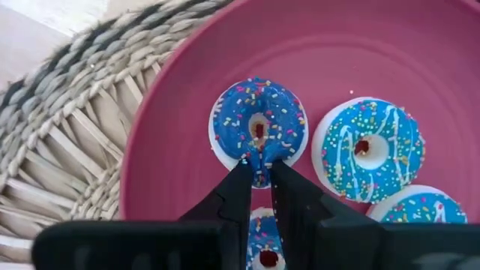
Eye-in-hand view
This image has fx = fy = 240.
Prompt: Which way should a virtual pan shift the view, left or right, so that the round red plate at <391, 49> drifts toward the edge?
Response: left

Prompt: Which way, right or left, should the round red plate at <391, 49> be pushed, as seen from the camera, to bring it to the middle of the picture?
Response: left

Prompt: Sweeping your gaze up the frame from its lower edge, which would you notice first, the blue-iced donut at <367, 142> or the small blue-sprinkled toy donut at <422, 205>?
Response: the small blue-sprinkled toy donut

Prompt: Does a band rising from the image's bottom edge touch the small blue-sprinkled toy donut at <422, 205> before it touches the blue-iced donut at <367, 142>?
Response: yes

